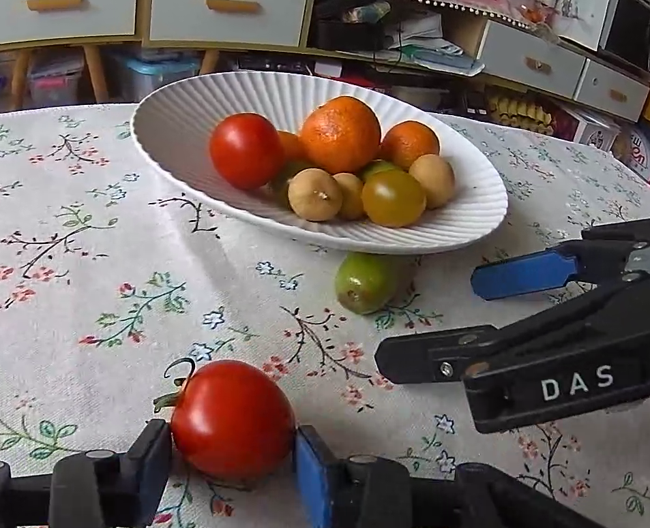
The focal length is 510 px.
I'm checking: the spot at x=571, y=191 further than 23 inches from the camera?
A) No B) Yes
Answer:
A
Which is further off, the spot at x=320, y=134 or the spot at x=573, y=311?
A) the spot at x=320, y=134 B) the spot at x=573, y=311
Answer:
A
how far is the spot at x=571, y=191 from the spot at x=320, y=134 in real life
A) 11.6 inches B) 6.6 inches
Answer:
A
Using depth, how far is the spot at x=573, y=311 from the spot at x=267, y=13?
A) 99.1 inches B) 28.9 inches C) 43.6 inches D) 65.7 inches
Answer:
C
